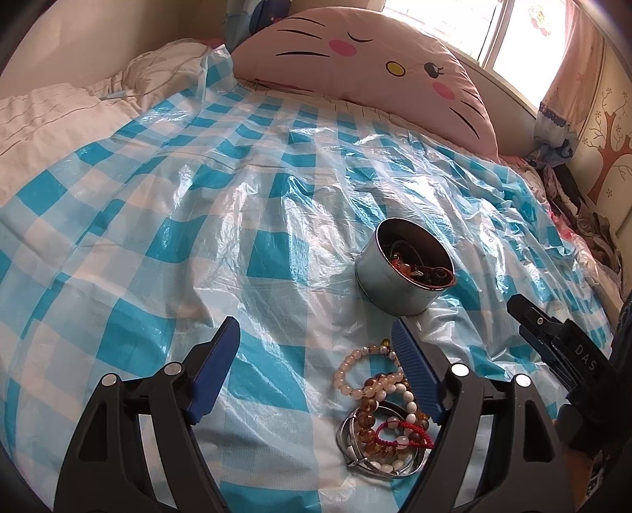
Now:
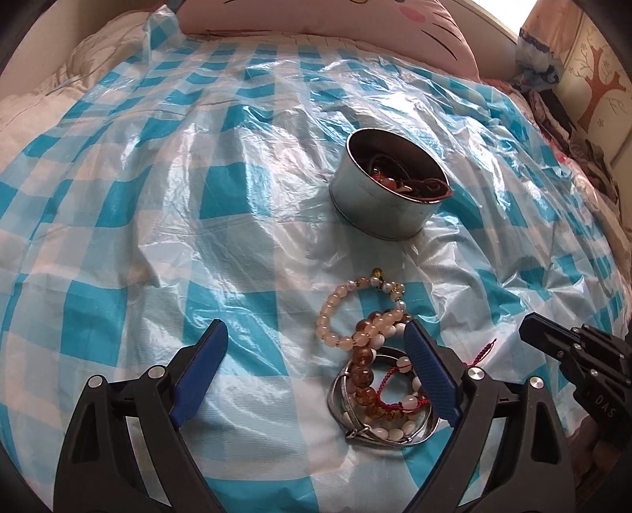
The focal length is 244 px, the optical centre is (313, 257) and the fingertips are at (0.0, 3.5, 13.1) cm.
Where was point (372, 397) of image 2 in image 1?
[372, 436]
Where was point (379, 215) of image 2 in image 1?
[392, 296]
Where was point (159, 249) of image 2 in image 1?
[211, 295]
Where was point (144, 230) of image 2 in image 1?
[199, 275]
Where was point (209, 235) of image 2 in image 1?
[255, 292]
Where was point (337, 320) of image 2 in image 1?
[350, 376]
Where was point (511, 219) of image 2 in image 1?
[507, 302]
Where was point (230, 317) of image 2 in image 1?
[266, 361]
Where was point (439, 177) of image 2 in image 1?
[447, 267]
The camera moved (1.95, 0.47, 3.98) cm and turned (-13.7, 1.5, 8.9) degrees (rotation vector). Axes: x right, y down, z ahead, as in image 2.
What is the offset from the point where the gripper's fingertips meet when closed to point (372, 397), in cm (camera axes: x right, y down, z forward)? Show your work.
Match in image 1: (372, 436)
Lens distortion: too large to triangulate
Estimated depth ≈ 11.1 cm
Right of the camera ≈ 3.1 cm
Down from the camera ≈ 7.5 cm
From the fingertips = (right, down, depth) - fingertips = (3.1, 7.5, 11.1) - (0.0, 3.5, 13.1) = (3.1, 4.0, -2.0) cm
Would the fingertips close on that exact spot? no
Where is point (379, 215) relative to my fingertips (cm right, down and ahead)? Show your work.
Match in image 1: (392, 296)
Lens distortion: too large to triangulate
Estimated depth ≈ 17.8 cm
Right of the camera ≈ 4.9 cm
Down from the camera ≈ -3.2 cm
From the fingertips = (right, down, depth) - fingertips = (4.9, -3.2, 17.8) - (0.0, 3.5, 13.1) = (4.9, -6.7, 4.7) cm
Would the fingertips close on that exact spot? no
